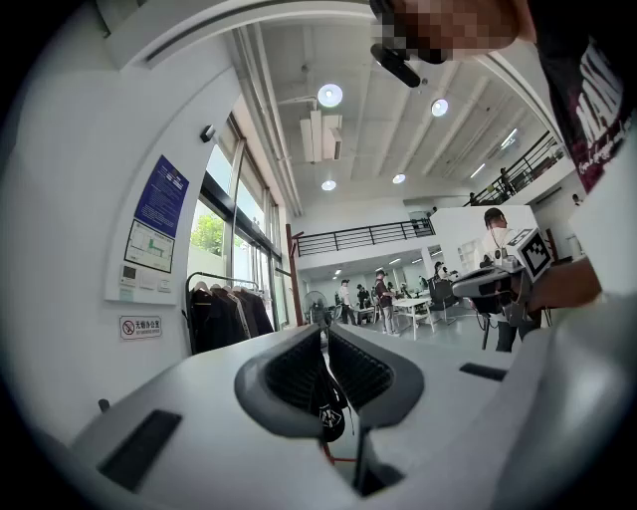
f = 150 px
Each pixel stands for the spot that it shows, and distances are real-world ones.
how far is it the spot at pixel <251, 202> to the spot at pixel <284, 169>
Reply in plain English. Roughly 1.6 m in a straight line.
How far from the spot at pixel <244, 226> is the spot at pixel <253, 292>? Reply in plain English. Somewhere around 1.3 m.
I'd like the distance from the camera to the spot at pixel <244, 226>. Reply in plain English. Approximately 2.2 m.
